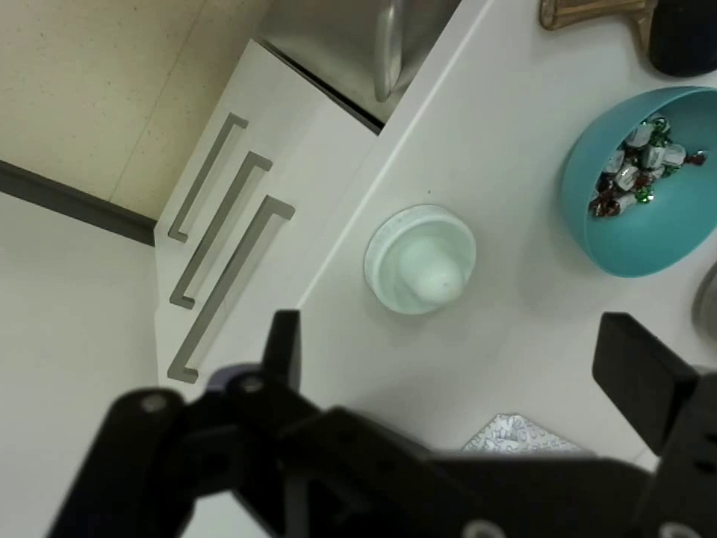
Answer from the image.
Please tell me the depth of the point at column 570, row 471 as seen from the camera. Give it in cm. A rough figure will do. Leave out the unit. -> 9
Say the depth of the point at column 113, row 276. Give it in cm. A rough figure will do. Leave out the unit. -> 107
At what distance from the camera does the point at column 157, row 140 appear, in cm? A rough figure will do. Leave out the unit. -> 128
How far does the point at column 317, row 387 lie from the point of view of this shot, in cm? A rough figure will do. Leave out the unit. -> 54
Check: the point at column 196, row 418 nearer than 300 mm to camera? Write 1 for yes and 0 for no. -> 1
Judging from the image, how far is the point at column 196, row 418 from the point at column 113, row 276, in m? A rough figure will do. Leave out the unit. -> 1.06
